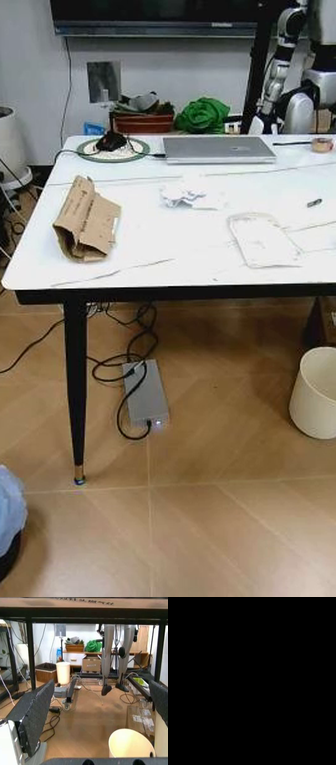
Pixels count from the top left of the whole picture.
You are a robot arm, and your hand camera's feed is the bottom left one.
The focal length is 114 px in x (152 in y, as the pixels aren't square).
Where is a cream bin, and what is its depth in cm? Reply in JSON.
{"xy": [130, 743], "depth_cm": 68.2}
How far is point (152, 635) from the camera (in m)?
2.15
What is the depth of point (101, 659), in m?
1.25
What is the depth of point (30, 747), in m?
0.07
